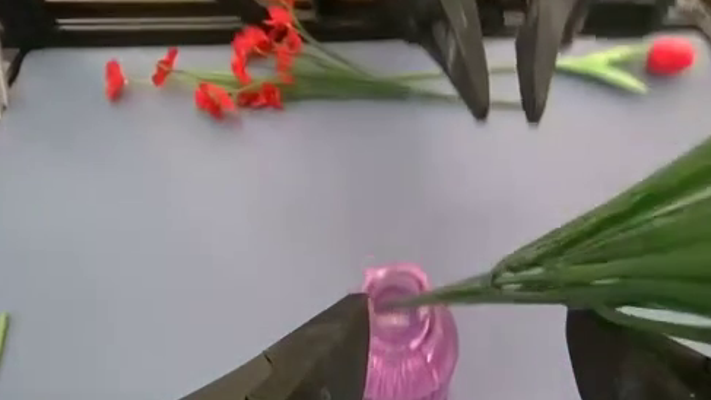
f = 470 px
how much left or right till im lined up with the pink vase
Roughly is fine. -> left 16 millimeters
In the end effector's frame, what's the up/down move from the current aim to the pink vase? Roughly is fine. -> down 56 millimeters
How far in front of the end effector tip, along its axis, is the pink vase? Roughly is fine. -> roughly 75 millimeters
